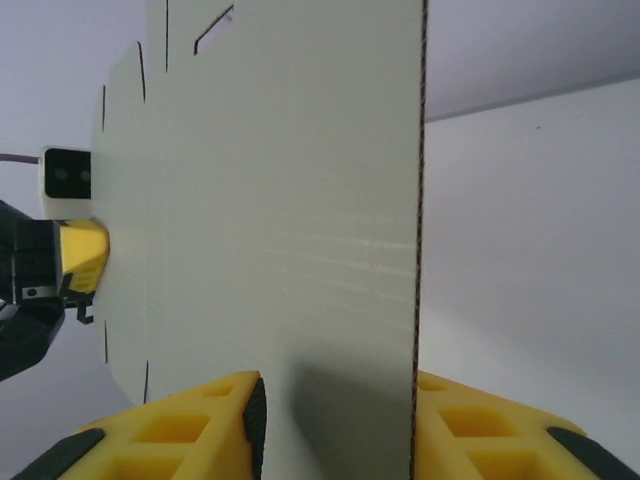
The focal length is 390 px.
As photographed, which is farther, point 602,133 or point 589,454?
point 602,133

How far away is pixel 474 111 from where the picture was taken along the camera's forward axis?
0.612 m

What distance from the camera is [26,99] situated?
0.727m

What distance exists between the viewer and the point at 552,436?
6.1 centimetres

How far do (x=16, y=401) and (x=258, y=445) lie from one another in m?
1.024

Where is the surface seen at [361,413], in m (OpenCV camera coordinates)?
(0.008, 0.037, 0.084)

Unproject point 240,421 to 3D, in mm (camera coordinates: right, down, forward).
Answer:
(-15, 34, 73)

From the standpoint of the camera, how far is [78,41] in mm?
751

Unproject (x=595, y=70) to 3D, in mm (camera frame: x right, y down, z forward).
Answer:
(320, -197, 452)

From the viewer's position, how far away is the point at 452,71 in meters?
0.590

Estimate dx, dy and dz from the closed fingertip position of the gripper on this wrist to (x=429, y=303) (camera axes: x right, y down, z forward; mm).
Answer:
(117, 35, 336)

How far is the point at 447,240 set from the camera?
0.468 meters

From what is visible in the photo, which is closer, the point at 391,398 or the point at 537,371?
the point at 391,398

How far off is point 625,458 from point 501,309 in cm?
14.2

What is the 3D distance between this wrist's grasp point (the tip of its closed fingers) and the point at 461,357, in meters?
0.306

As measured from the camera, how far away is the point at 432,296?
43.3 centimetres

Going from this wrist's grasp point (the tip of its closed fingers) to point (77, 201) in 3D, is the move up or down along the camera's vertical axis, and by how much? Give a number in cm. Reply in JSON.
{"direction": "up", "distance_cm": 6.9}

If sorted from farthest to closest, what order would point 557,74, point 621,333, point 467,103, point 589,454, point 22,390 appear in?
1. point 22,390
2. point 467,103
3. point 557,74
4. point 621,333
5. point 589,454

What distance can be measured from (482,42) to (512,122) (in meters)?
0.114

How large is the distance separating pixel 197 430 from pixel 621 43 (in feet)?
1.776

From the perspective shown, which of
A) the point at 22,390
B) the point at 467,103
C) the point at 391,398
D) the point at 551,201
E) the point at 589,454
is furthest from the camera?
the point at 22,390

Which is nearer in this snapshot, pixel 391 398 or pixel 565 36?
pixel 391 398

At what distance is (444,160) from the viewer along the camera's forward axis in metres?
0.572

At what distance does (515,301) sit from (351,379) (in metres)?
0.319

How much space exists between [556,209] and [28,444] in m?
1.100

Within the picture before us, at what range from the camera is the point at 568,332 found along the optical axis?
30.4cm

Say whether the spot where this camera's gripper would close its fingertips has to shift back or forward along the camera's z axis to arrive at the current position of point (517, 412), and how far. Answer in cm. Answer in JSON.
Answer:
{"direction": "back", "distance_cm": 2.5}
